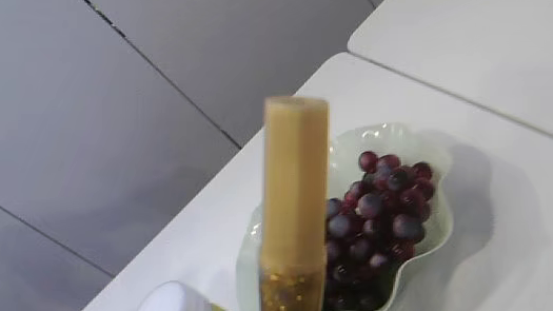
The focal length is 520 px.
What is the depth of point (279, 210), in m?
0.097
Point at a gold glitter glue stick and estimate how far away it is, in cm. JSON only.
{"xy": [295, 121], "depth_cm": 9.2}
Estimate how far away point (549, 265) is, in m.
0.369
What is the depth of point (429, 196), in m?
0.398
